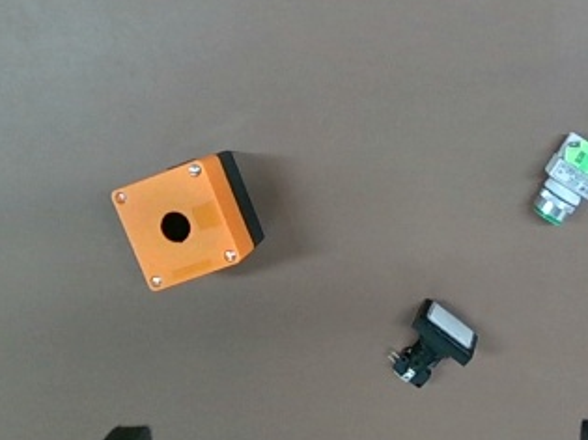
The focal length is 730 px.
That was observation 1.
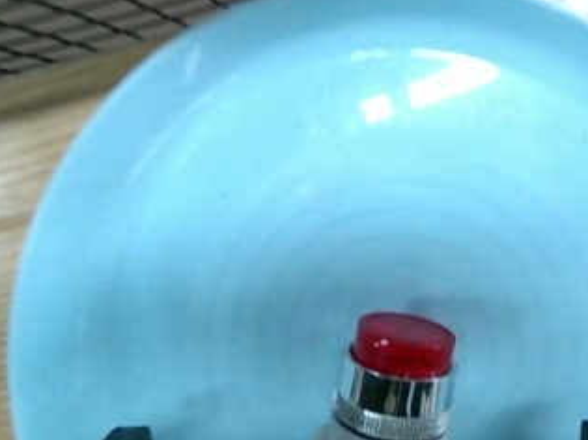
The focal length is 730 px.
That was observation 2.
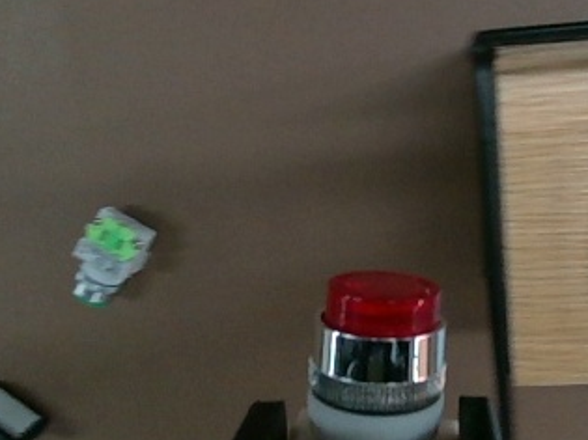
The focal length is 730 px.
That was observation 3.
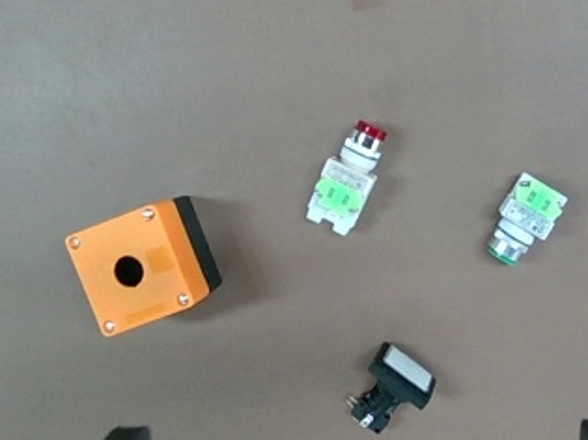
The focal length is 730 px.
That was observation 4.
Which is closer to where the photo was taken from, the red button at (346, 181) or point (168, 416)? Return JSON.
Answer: {"result": "red button at (346, 181)"}
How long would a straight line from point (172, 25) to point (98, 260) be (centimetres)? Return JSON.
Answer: {"result_cm": 18.2}
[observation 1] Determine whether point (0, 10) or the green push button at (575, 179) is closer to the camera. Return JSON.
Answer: {"result": "green push button at (575, 179)"}
